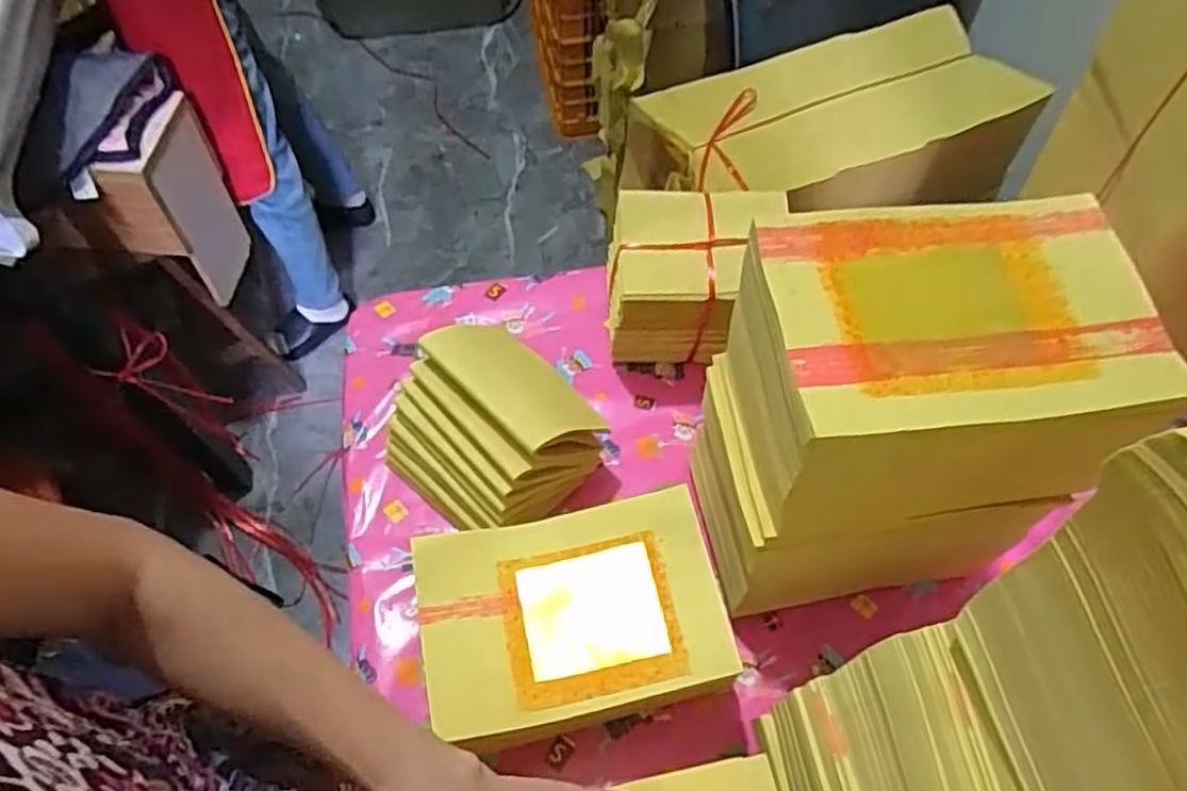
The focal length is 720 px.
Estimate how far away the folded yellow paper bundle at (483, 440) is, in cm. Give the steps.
Opposite edges: (418, 341), (580, 485)
True span ~ 20.0 cm
Span in the image = sqrt((580 - 418)**2 + (485 - 341)**2) = 217 px
Distance from the camera = focal length * true span / span in the image = 720 * 20.0 / 217 = 66.4 cm
